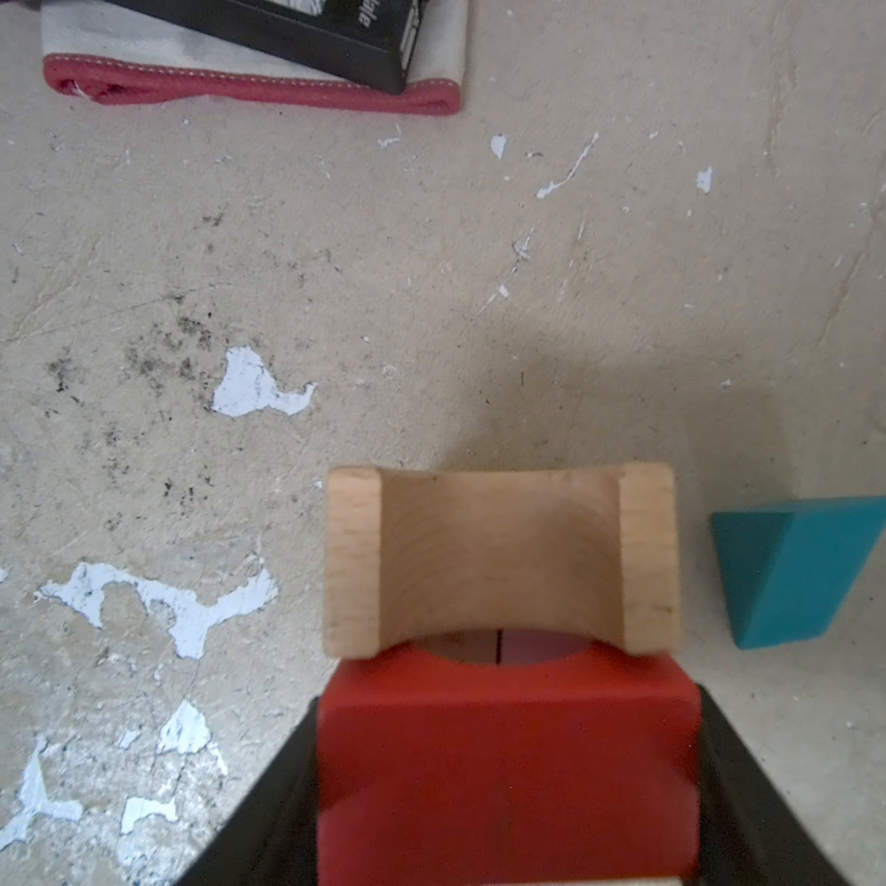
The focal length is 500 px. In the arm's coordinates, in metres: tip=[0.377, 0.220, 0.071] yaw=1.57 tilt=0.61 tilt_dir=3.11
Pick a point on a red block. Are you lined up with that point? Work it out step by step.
Red block: pixel (507, 768)
Spot straight below the gripper: (489, 725)
Offset right in the picture ≈ 0.002 m
Offset up in the picture ≈ 0.004 m
Picture right, in the arm's axes = (cos(yaw), sin(yaw)) = (cos(1.57), sin(1.57)) = (0.001, 1.000)
Picture up, in the arm's axes = (-sin(yaw), cos(yaw)) = (-1.000, 0.001)
Move = offset right * picture right + offset up * picture up = 0.002 * (0.001, 1.000) + 0.004 * (-1.000, 0.001) = (-0.004, 0.002) m
Target = tip + move = (0.377, 0.220) + (-0.004, 0.002) = (0.373, 0.222) m
Distance to move = sqrt((-0.004)^2 + 0.002^2) = 0.004 m
Lined up (within 0.02 m)? 0.004 < 0.02, so yes
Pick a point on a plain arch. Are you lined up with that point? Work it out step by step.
Plain arch: pixel (500, 560)
Spot straight below the gripper: (489, 725)
Offset right in the picture ≈ 0.002 m
Offset up in the picture ≈ 0.029 m
Picture right, in the arm's axes = (cos(yaw), sin(yaw)) = (cos(1.57), sin(1.57)) = (0.001, 1.000)
Picture up, in the arm's axes = (-sin(yaw), cos(yaw)) = (-1.000, 0.001)
Move = offset right * picture right + offset up * picture up = 0.002 * (0.001, 1.000) + 0.029 * (-1.000, 0.001) = (-0.029, 0.002) m
Target = tip + move = (0.377, 0.220) + (-0.029, 0.002) = (0.348, 0.222) m
Distance to move = sqrt((-0.029)^2 + 0.002^2) = 0.029 m
Lined up (within 0.02 m)? 0.029 >= 0.02, so no
